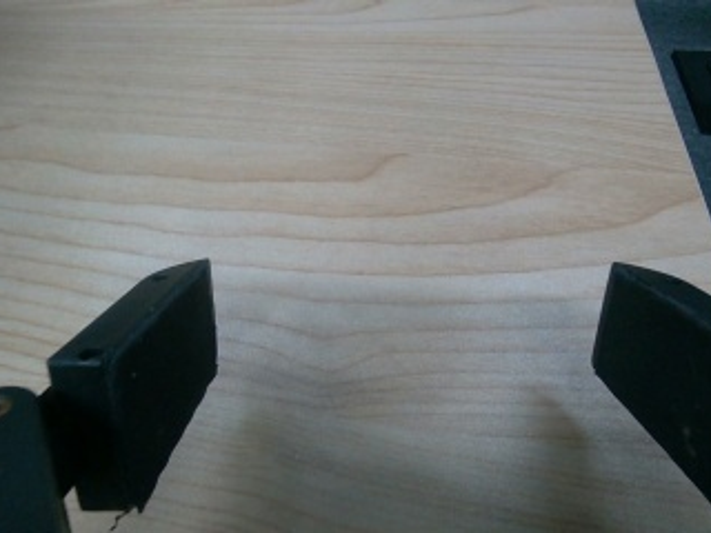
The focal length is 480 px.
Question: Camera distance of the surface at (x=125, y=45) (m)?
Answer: Roughly 0.196 m.

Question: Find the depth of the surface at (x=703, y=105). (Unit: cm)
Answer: Estimated at 108.3 cm.

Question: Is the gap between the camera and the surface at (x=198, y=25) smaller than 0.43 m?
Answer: yep

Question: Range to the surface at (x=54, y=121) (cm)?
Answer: Close to 17.1 cm.

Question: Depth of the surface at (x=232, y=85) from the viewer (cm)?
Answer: It's about 17.8 cm away.

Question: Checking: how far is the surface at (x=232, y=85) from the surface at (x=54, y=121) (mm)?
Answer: 64 mm

